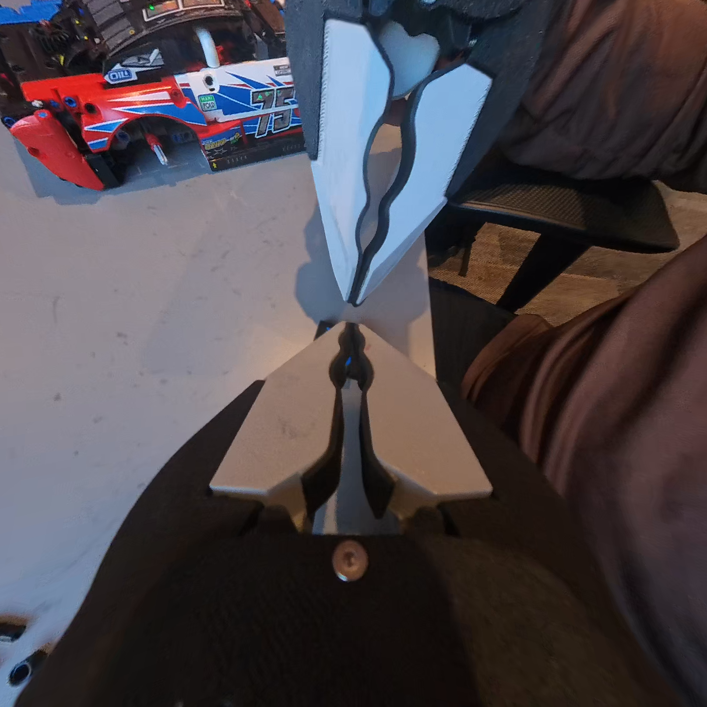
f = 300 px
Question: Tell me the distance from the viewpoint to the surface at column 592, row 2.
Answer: 179 millimetres.

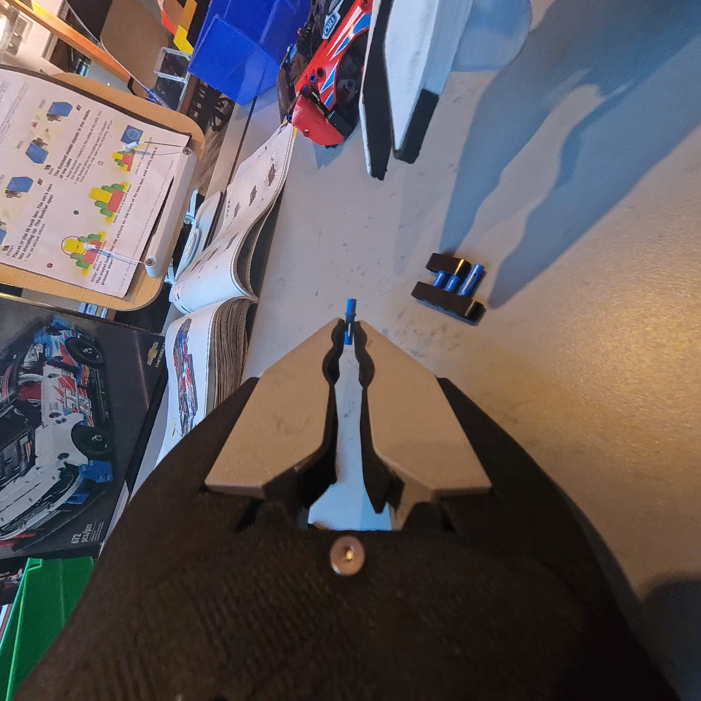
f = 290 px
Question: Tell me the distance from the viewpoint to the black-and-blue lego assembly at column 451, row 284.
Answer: 140 millimetres.

